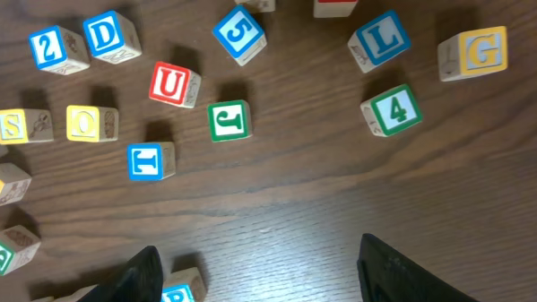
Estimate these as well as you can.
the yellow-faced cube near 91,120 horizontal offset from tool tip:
13.6 cm left
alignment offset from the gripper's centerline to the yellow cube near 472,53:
15.4 cm right; 5.5 cm up
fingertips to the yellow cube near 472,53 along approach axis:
14.5 cm
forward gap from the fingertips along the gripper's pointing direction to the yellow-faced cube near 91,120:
16.3 cm
